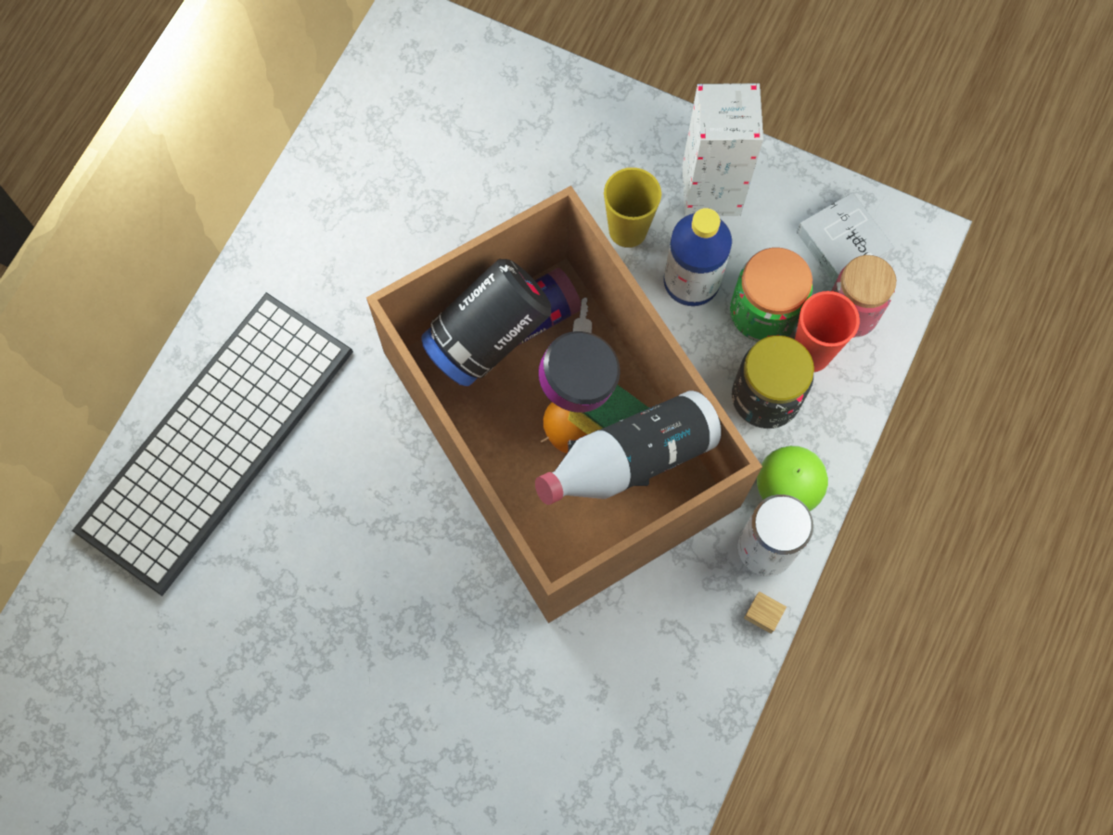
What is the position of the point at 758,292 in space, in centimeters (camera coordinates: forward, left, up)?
(156.8, -22.9, 14.2)

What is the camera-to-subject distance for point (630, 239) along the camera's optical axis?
5.464 ft

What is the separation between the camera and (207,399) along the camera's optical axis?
161.3cm

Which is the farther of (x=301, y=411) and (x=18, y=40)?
(x=18, y=40)

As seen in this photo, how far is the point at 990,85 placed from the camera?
278.7cm

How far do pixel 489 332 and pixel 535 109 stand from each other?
38.6 cm

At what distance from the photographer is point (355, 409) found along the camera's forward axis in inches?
64.10

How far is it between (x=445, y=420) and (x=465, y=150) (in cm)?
44.5

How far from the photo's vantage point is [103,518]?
1.569 m

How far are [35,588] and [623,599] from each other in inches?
26.20

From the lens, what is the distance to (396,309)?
153.8 centimetres

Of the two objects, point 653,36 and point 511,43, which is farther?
point 653,36

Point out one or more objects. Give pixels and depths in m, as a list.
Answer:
- keyboard (212, 443): 1.597 m
- bottle (697, 258): 1.556 m

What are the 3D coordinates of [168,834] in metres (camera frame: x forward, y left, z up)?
(1.479, 0.416, -0.447)

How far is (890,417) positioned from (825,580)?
336mm

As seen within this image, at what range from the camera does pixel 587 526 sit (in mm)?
1583

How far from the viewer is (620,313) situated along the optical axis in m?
1.589

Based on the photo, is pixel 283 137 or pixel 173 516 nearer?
pixel 173 516
